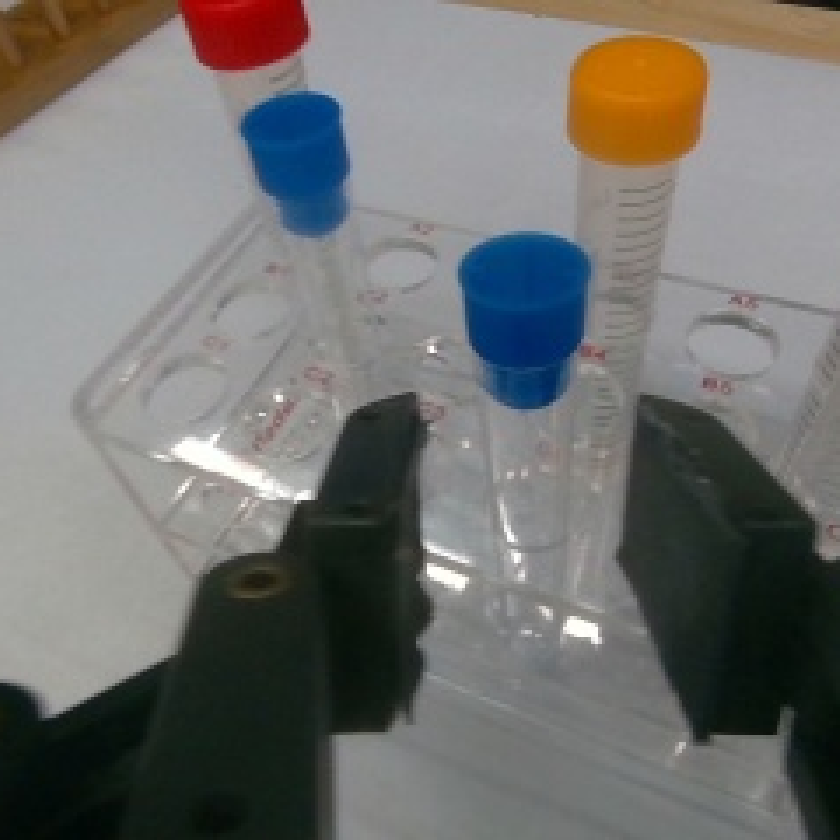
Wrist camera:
Question: Planning a pinch grasp on the blue cap located at (295, 124): how wide is it?
a) 30 mm b) 120 mm c) 15 mm d) 60 mm
Answer: c

Question: Measure the blue cap located at (295, 124) for me, longest side. (Unit: mm) No need to be exact.
Answer: 22 mm.

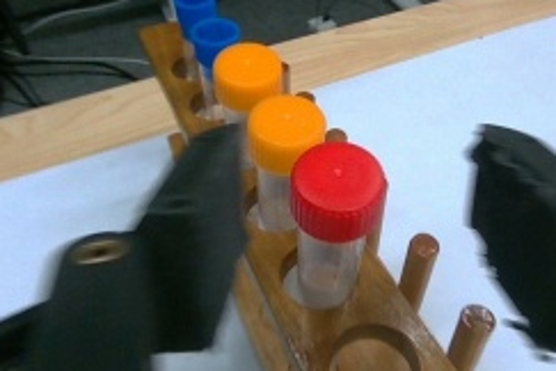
Question: Planning a pinch grasp on the red cap: how wide is it?
a) 21 mm b) 39 mm
Answer: a

